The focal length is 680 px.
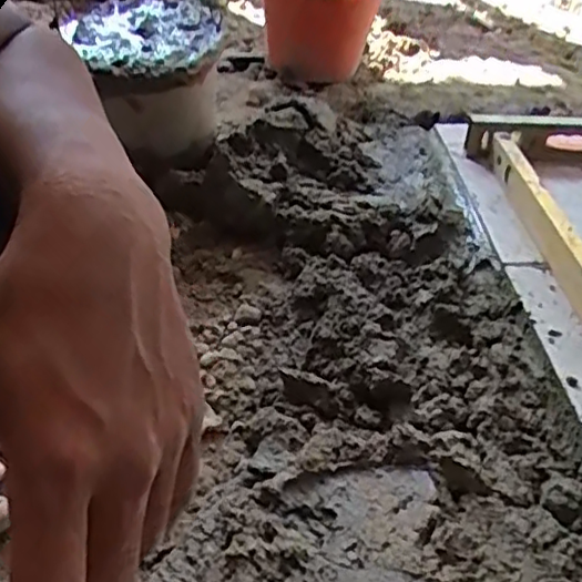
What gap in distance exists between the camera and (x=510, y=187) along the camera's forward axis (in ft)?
3.141

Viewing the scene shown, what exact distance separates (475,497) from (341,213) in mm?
461

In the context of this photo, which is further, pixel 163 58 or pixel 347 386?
pixel 163 58

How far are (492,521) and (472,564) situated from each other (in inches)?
1.80

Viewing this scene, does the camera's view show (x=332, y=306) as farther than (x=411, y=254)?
No

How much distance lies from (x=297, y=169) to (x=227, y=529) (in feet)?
1.931

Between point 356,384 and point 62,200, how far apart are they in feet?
1.665

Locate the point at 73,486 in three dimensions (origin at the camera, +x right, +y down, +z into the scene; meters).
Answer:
(-0.068, 0.061, 0.215)

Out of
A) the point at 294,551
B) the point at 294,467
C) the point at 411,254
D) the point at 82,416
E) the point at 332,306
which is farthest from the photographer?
the point at 411,254

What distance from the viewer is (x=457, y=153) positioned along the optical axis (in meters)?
1.077

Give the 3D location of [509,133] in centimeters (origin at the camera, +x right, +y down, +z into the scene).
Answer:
(33.1, -23.9, 104.1)

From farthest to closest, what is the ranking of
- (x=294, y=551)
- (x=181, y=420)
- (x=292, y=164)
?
(x=292, y=164) > (x=294, y=551) > (x=181, y=420)

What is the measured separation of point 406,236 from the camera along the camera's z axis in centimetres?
92.0

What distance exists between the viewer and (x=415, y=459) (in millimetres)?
606

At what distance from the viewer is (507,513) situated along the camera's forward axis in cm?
57.0

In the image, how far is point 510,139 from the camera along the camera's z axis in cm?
100.6

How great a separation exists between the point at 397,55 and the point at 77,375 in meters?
1.525

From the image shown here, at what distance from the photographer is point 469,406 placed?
0.690 m

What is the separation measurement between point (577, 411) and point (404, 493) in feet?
0.665

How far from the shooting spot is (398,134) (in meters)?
1.131

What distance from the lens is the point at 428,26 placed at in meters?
1.913

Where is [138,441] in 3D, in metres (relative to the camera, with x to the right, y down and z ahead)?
(-0.052, 0.051, 0.231)

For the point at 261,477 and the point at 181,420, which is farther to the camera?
the point at 261,477
